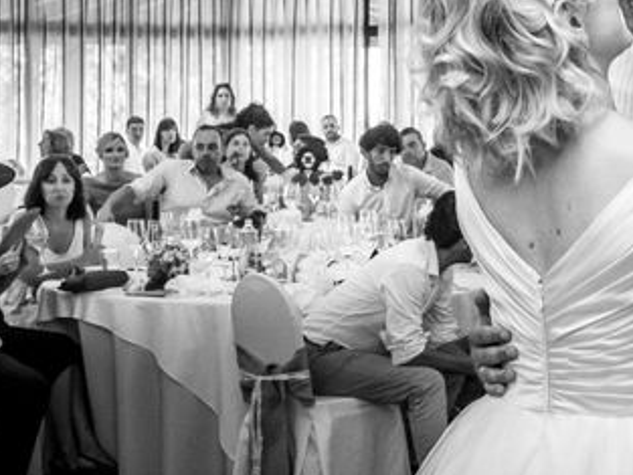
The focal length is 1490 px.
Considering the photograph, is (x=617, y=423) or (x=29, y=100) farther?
(x=29, y=100)

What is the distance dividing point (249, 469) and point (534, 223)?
374 cm

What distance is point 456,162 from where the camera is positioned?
1939 millimetres

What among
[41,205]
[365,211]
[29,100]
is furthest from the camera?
[29,100]

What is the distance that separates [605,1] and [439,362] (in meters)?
3.61

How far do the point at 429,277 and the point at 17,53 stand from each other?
13.6 meters

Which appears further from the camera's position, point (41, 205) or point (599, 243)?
point (41, 205)

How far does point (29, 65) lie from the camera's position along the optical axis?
59.4 ft

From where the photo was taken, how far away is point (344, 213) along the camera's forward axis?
878cm

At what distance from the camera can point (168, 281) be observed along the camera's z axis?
624cm

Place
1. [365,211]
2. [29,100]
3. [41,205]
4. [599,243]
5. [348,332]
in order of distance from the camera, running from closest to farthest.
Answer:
[599,243] < [348,332] < [41,205] < [365,211] < [29,100]

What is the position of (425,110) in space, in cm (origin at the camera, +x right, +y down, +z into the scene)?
(14, -16, 193)

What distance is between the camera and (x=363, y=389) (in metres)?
5.37

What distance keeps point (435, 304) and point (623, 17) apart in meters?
3.69

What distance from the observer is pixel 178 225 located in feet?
22.8

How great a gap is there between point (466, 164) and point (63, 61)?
16816mm

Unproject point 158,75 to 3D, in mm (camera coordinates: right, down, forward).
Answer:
(-1986, -2037, 18752)

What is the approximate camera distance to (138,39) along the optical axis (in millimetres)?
18660

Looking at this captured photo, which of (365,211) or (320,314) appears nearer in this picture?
(320,314)

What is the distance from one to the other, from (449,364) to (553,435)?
3.73 meters

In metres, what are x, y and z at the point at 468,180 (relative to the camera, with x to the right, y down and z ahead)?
(0.20, -0.07, 1.95)

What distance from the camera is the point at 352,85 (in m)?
17.6

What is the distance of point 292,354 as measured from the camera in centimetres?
529
